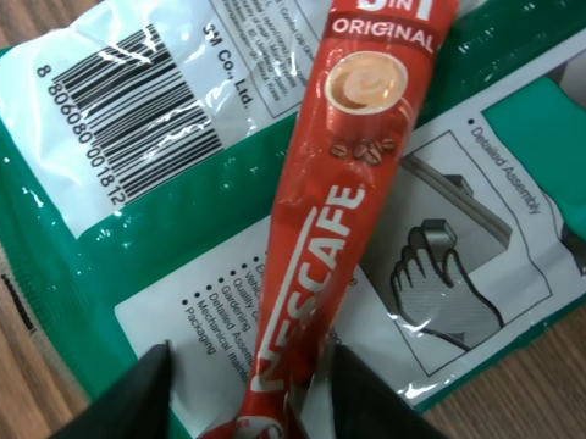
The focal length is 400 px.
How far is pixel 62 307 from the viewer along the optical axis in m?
0.091

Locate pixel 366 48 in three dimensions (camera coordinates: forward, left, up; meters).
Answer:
(0.094, -0.017, 0.040)

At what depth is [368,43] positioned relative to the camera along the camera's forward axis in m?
0.094

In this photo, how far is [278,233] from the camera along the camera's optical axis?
88 mm

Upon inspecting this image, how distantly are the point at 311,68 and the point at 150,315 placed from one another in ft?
0.243

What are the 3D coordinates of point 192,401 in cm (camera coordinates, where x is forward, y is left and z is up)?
(9.6, 2.5, -4.5)

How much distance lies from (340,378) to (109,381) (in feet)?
0.183

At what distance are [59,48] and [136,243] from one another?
0.171 ft

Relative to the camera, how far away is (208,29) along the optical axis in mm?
98

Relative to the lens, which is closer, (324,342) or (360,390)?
(360,390)

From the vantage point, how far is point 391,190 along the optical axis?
10.1 centimetres

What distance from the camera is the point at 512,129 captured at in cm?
10.4

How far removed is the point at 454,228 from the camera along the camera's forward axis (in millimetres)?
102

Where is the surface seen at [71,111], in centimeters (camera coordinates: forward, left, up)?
(9.3, 5.5, 2.7)

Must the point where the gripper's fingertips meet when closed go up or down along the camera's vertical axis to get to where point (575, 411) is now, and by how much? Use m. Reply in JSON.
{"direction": "down", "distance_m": 0.018}

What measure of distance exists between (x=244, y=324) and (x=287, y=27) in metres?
0.076

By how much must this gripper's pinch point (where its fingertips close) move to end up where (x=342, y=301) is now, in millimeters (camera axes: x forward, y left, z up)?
(5, -22, 14)

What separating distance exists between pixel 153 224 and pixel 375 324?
6.0 cm

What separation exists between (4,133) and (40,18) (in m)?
0.042

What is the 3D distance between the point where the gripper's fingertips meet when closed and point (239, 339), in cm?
0.6

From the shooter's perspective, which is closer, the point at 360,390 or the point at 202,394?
the point at 360,390

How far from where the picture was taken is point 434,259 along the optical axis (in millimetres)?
101

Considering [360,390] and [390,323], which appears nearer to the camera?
[360,390]

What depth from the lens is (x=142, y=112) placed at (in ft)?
0.310

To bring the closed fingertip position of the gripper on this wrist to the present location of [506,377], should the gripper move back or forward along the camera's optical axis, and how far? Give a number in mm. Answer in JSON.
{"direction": "forward", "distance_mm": 20}
